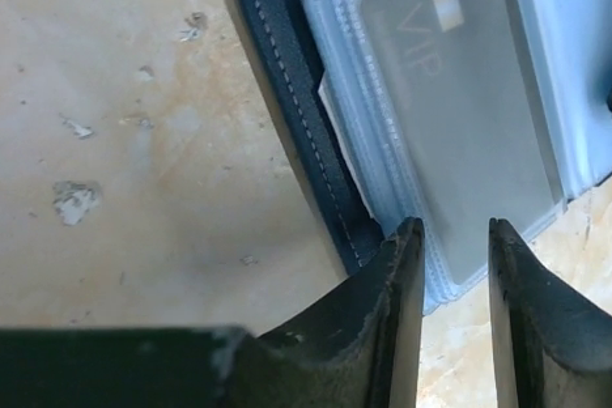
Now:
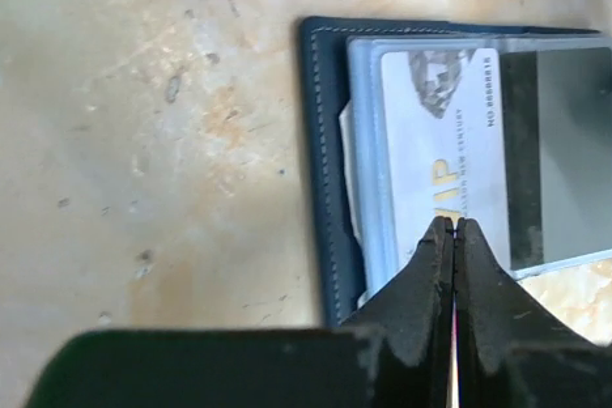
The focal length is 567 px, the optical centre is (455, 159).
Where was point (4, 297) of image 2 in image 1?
[41, 14]
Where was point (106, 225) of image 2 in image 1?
out of view
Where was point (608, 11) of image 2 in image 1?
out of view
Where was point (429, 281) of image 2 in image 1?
on the gripper
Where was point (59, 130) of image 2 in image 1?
out of view
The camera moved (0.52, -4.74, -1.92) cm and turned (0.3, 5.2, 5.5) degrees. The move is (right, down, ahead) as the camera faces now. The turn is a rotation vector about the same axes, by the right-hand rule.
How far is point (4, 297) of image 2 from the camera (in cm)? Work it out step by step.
In image 1: (41, 14)
Lens distortion: too large to triangulate
Estimated depth ≈ 11.6 cm
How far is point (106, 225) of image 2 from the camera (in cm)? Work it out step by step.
In image 1: out of view, so can't triangulate
Estimated depth ≈ 12.9 cm
